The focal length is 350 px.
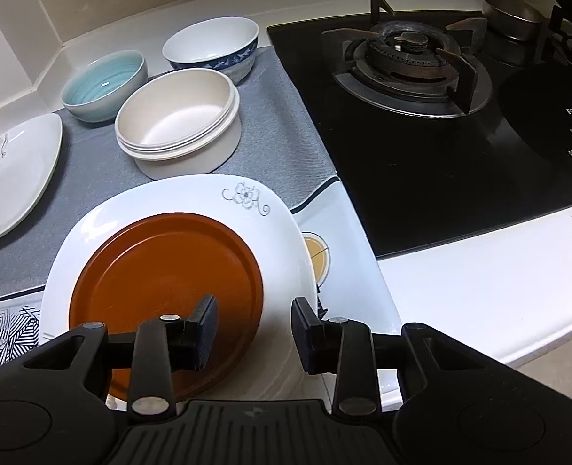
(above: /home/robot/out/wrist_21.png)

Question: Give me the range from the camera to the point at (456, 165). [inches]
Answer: 11.5

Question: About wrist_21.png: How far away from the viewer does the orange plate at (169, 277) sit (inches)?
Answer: 9.6

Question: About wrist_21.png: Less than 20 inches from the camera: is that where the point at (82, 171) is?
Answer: Yes.

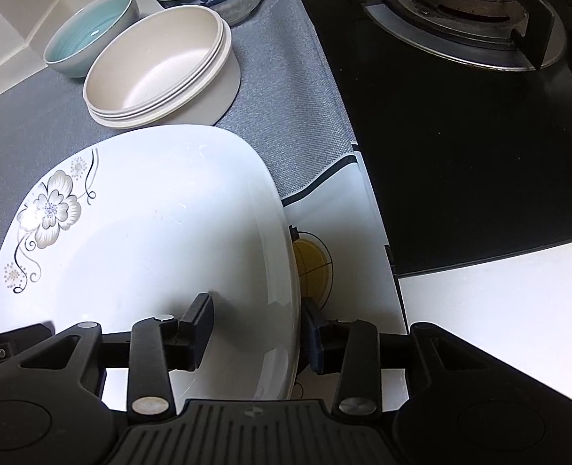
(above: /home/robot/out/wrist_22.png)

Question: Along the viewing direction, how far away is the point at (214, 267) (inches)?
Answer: 6.4

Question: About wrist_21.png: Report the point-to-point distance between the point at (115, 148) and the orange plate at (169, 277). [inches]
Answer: 8.0

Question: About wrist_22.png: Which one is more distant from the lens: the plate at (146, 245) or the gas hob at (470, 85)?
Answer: gas hob

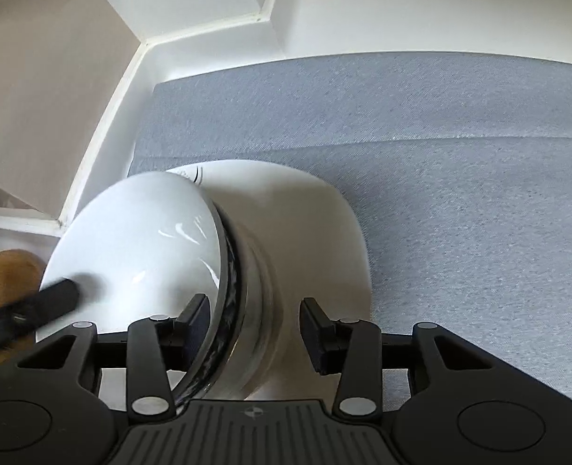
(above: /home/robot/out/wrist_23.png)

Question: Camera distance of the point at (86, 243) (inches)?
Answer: 6.2

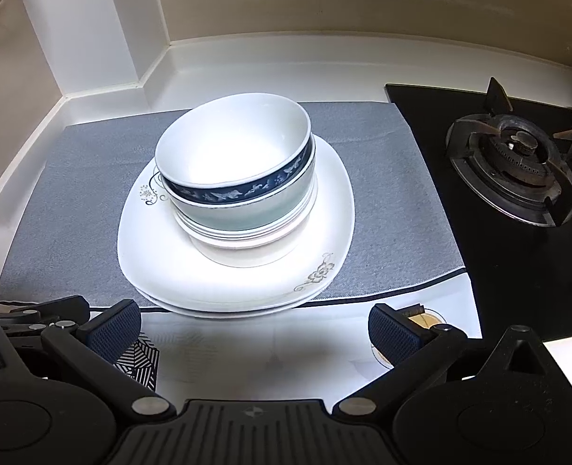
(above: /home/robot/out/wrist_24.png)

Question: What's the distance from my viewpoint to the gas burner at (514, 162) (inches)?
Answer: 13.4

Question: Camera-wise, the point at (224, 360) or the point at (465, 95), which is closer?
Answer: point at (224, 360)

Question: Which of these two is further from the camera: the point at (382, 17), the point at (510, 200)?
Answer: point at (382, 17)

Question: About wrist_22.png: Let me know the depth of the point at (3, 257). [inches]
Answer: 6.6

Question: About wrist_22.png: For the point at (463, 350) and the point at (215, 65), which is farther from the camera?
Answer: point at (215, 65)

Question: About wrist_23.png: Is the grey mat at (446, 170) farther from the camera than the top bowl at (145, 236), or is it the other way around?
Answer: grey mat

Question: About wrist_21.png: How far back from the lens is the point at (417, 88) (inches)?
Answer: 13.4

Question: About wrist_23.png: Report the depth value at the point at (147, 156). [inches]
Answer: 12.1

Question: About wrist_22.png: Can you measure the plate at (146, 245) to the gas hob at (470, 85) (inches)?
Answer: 9.3

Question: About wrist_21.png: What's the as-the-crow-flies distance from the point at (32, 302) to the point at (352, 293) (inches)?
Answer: 11.0

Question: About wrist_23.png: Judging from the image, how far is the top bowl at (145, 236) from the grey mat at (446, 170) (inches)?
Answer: 8.3

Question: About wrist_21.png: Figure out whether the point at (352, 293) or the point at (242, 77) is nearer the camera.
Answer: point at (352, 293)

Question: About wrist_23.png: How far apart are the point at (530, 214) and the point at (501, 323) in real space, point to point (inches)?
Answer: 3.2

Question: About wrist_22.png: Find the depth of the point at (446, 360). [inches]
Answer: 3.0

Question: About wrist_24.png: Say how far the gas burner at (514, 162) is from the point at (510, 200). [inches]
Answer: 1.8

